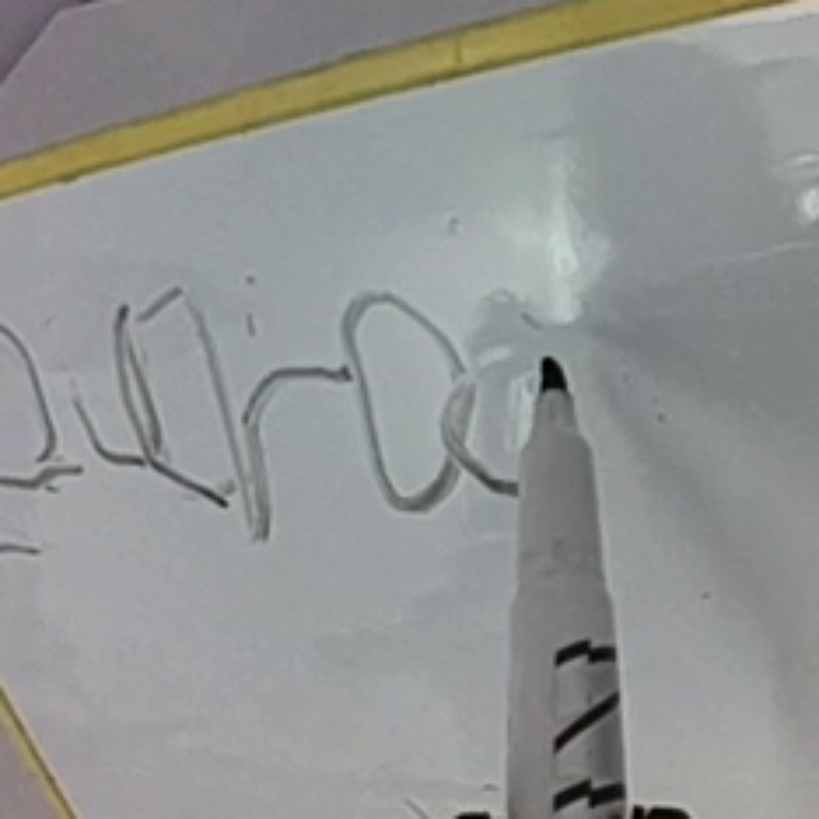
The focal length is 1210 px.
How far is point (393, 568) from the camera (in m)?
0.18
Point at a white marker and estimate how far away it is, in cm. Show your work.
Location: (568, 733)
Opposite edges: (510, 724), (622, 721)
Size in the image = √((622 − 510)² + (724 − 721)²) = 112 px
True size ≈ 1.0 cm
Depth = focal length × true size ÷ size in the image = 1210 × 1.0 ÷ 112 = 10.8 cm
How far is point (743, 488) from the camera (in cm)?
15.5
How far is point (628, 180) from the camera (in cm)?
14.5
